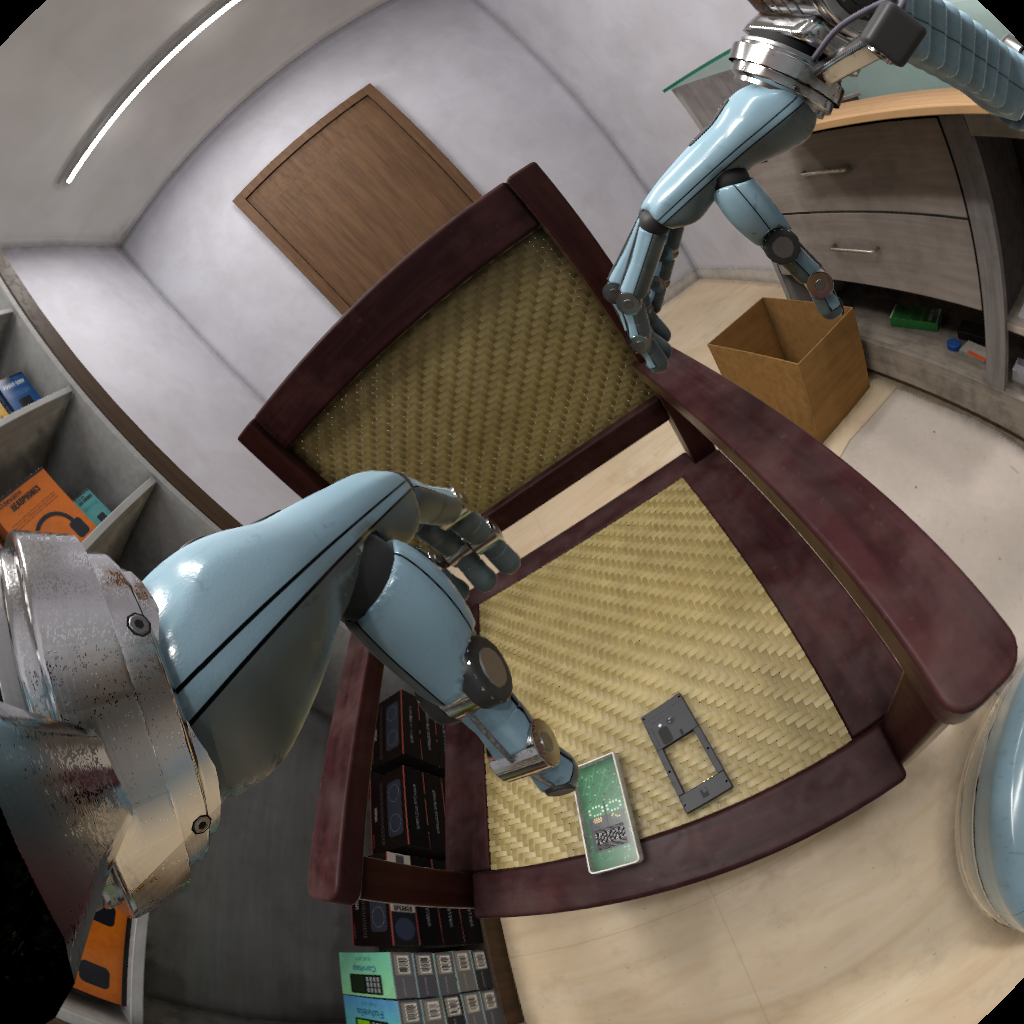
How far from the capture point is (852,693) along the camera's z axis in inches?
9.90

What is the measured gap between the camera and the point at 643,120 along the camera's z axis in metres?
1.328

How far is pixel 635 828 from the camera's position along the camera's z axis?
0.294 m

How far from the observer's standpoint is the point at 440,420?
537 millimetres

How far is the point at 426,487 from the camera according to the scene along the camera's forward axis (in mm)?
177

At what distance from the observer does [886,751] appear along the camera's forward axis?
19.8cm

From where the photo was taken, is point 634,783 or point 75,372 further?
point 75,372

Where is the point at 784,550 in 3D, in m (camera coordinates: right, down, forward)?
(0.300, 0.042, 0.391)

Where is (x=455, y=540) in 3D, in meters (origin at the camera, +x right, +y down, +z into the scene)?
(-0.032, 0.016, 0.236)

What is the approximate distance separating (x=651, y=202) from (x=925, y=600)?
0.853ft

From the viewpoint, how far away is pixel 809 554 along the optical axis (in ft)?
1.200

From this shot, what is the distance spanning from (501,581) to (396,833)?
0.605 m

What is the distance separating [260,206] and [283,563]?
2491mm

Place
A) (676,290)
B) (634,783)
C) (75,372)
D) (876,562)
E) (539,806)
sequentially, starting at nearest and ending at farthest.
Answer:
(876,562) < (634,783) < (539,806) < (75,372) < (676,290)

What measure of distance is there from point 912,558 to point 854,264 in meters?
1.046

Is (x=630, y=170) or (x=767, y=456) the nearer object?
(x=767, y=456)

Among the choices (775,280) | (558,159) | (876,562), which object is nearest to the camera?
(876,562)

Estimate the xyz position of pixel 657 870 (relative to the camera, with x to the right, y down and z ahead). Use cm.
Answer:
(12.8, 31.5, 25.5)

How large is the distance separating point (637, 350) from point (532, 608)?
1.389ft

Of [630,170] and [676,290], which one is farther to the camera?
[676,290]

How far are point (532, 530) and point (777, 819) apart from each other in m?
1.336

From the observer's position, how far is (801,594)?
1.138ft

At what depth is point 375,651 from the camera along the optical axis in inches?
4.13
